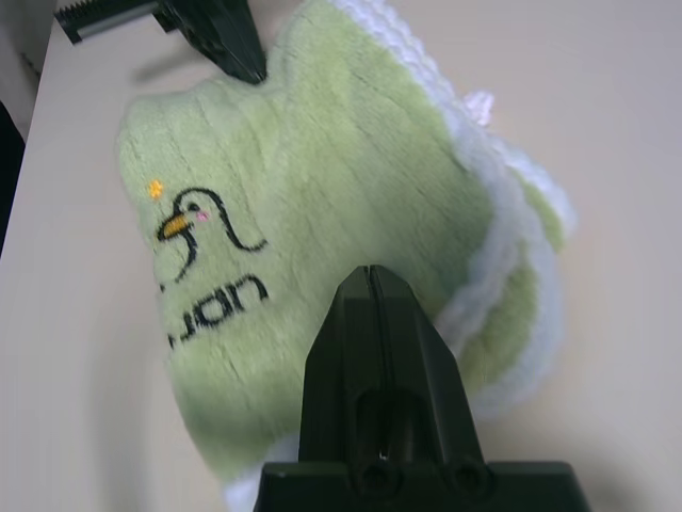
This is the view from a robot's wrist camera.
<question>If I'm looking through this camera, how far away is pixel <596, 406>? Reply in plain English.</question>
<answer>Its depth is about 11.9 centimetres.</answer>
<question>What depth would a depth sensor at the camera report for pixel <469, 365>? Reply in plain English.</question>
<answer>Depth: 11.7 centimetres.</answer>
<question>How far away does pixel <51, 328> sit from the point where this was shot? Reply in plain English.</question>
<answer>Around 16.4 centimetres.</answer>
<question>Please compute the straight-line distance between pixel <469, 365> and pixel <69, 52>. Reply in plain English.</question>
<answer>Just about 31.8 centimetres.</answer>
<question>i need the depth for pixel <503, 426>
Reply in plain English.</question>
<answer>Somewhere near 11.6 centimetres.</answer>
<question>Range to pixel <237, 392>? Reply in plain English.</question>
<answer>12.2 centimetres, roughly.</answer>
